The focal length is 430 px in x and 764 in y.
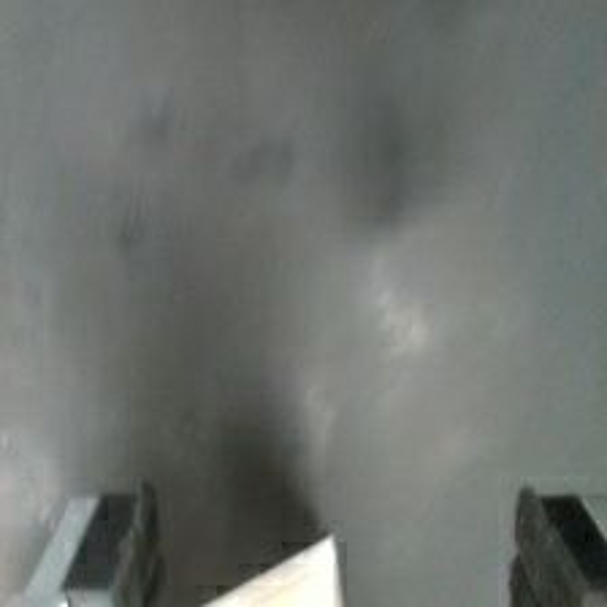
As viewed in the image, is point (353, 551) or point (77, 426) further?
point (353, 551)

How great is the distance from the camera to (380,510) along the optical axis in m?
0.134

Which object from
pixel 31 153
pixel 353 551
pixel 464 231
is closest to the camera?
pixel 31 153

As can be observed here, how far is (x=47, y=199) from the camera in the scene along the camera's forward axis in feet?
0.303

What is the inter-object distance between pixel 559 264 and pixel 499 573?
6.7 centimetres

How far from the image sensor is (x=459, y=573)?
0.483 ft

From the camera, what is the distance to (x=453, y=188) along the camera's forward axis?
0.355 feet

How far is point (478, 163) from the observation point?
4.23 inches

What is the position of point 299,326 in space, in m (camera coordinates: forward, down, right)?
(0.111, 0.004, -0.002)

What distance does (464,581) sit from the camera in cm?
14.9

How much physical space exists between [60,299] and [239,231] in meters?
0.042

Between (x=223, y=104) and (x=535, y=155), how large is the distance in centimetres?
7.8

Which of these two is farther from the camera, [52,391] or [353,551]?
[353,551]

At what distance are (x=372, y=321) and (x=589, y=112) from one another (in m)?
0.062

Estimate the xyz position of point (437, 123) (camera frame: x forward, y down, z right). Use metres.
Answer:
(0.103, -0.024, 0.031)

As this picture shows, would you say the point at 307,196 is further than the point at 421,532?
No

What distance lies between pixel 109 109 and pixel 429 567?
12.3 cm

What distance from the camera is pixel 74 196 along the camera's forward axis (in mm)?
93

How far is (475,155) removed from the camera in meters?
0.107

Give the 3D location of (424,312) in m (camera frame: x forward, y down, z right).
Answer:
(0.117, 0.002, 0.032)

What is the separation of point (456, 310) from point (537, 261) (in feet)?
0.077

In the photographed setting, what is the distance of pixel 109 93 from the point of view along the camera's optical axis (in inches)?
3.49

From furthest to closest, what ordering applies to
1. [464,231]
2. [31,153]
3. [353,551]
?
[353,551]
[464,231]
[31,153]
